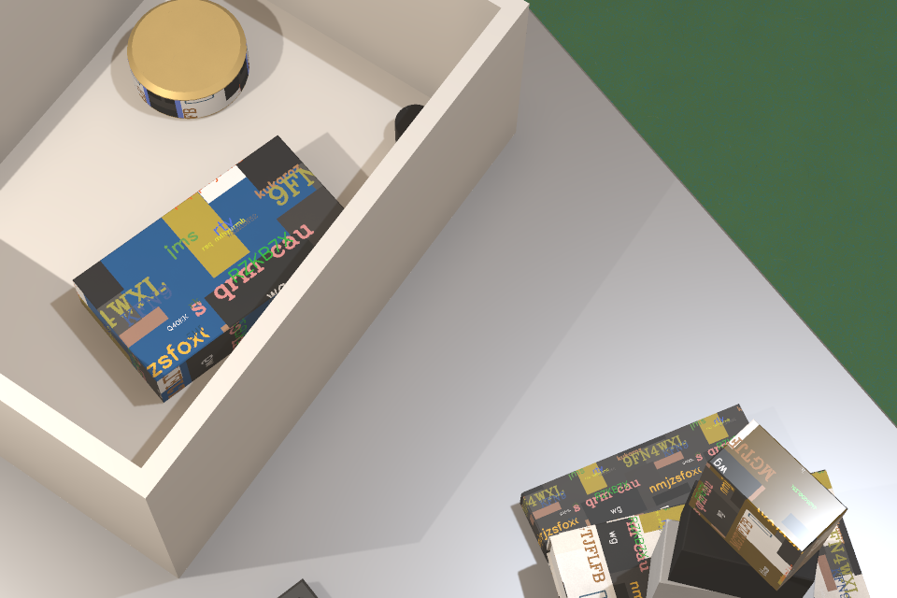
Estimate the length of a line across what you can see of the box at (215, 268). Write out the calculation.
Actual span ~ 17.7 cm
Edge pixels: (115, 343), (325, 188)
Apparent span = sqrt((325 - 115)**2 + (343 - 188)**2) = 261 px
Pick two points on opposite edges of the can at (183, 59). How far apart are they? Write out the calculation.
Actual span ~ 8.4 cm
Edge pixels: (128, 59), (248, 59)
Apparent span = 248 - 128 = 120 px
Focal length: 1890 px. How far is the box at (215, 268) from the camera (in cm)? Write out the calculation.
Distance from the camera = focal length * actual span / apparent span = 1890 * 17.7 / 261 = 128.2 cm
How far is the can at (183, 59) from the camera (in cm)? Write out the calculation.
Distance from the camera = focal length * actual span / apparent span = 1890 * 8.4 / 120 = 132.3 cm
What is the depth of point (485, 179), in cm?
134.9
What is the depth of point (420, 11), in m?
1.275
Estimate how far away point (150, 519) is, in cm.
111.3
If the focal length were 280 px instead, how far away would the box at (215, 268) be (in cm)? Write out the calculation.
Distance from the camera = focal length * actual span / apparent span = 280 * 17.7 / 261 = 19.0 cm
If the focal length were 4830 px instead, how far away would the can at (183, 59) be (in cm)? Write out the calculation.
Distance from the camera = focal length * actual span / apparent span = 4830 * 8.4 / 120 = 338.1 cm
